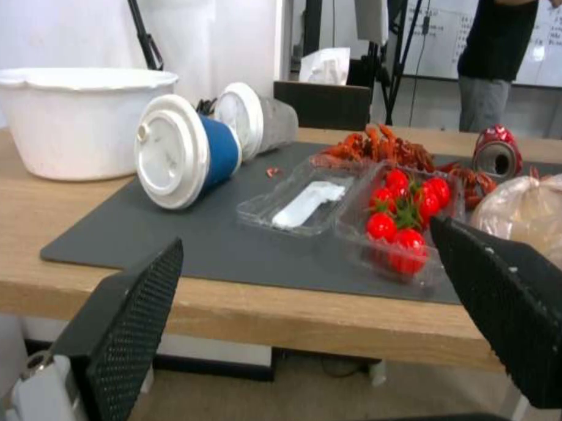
- 3D distance between pixel [79, 340] and the blue-and-white lidded cup at [184, 151]: 9 in
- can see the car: no
